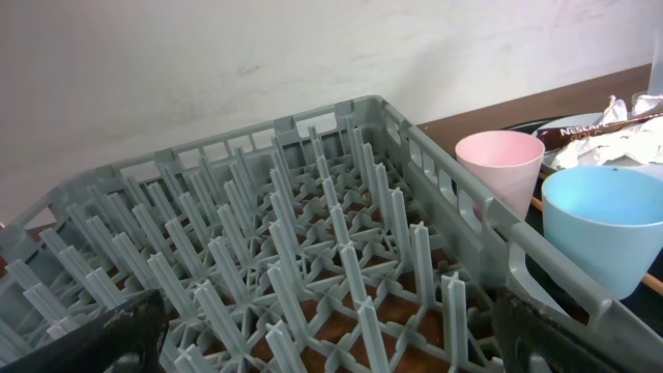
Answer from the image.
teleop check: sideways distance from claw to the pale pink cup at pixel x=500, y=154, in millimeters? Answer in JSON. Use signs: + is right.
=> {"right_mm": 174}
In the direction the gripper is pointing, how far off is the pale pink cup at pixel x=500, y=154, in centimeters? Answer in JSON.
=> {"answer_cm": 25.4}
